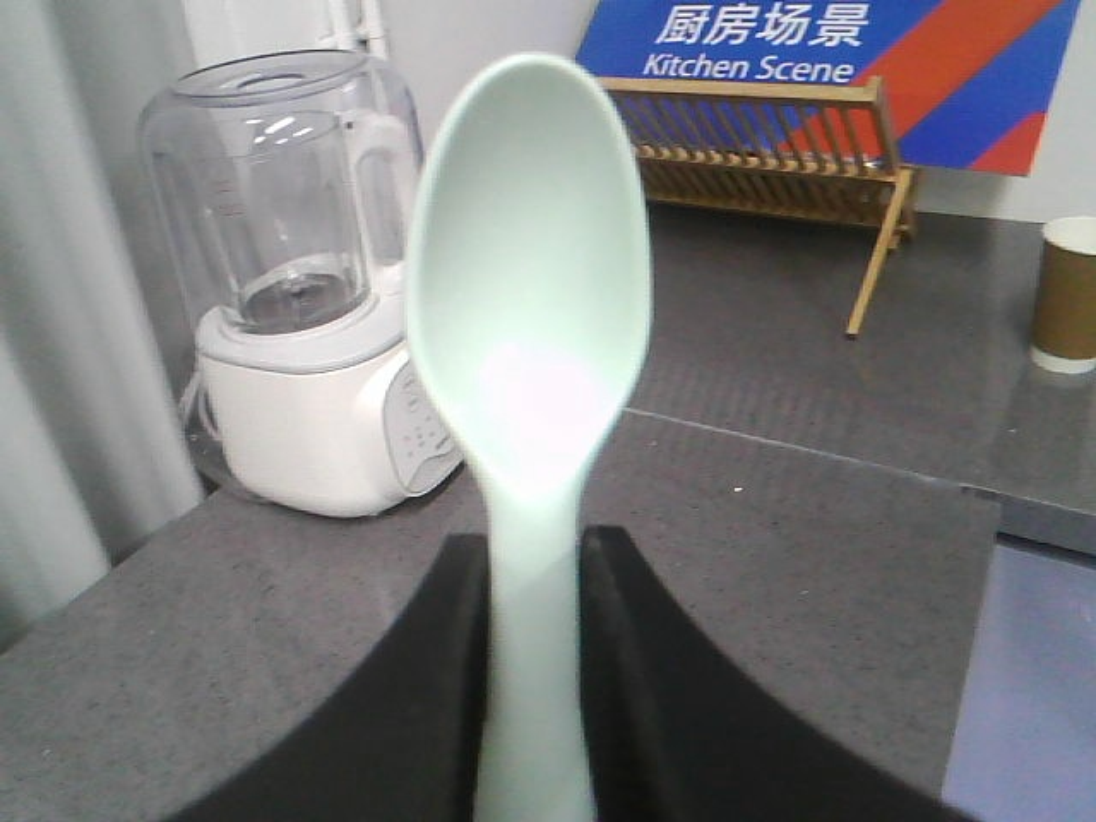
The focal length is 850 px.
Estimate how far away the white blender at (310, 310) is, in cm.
72.6
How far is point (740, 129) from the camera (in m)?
0.937
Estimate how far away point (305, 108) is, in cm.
66.1
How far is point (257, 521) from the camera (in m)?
0.824
